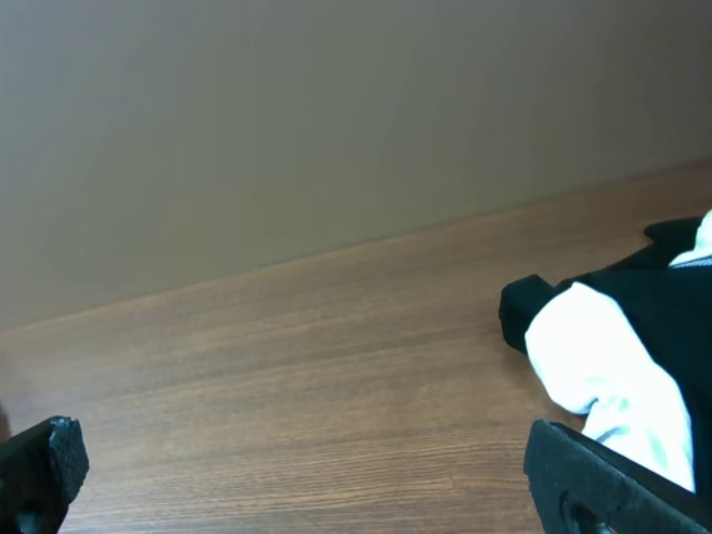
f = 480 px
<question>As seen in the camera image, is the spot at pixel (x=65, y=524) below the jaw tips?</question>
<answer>yes</answer>
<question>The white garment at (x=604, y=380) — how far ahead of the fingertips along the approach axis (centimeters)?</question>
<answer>15.9 centimeters</answer>
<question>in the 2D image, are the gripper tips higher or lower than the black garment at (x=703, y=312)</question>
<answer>lower</answer>
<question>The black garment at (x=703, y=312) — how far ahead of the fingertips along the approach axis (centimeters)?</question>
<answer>20.8 centimeters</answer>
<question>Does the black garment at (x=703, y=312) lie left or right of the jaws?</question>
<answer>right</answer>
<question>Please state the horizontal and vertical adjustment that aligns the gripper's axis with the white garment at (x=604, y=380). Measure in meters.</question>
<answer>0.176 meters to the right and 0.109 meters down</answer>
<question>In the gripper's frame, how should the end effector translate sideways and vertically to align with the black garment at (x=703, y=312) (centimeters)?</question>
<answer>26.6 centimeters to the right and 9.1 centimeters down</answer>
